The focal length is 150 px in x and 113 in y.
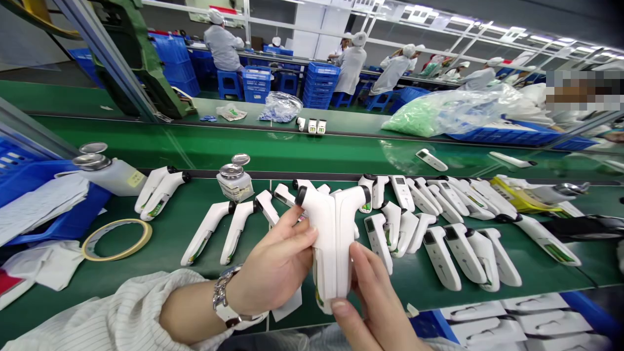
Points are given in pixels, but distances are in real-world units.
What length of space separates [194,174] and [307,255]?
385 mm

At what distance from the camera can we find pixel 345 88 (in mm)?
2619

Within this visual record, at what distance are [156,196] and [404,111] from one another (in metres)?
1.059

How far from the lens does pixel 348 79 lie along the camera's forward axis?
251.1 cm

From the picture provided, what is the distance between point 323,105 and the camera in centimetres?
264.6

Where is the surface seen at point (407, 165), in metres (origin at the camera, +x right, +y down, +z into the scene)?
(0.583, -0.079, 1.042)

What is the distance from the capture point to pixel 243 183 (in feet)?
0.961

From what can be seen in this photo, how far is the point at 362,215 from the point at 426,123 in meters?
0.745

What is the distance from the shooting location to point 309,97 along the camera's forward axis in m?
2.409

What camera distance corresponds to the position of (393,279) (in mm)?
309

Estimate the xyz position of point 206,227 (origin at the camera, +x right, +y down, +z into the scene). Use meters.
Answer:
(-0.192, 0.127, 0.259)

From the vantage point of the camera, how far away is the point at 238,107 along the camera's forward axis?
742 millimetres

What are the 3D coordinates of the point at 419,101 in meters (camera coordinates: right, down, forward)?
(0.513, -0.471, 0.822)

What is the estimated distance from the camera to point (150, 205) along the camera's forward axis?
264mm

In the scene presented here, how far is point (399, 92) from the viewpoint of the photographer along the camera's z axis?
11.938 feet
